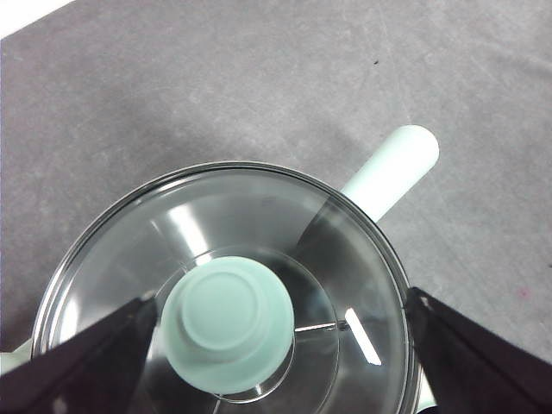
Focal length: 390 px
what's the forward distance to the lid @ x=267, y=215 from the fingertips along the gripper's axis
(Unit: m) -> about 0.073 m
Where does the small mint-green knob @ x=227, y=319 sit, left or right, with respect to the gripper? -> left
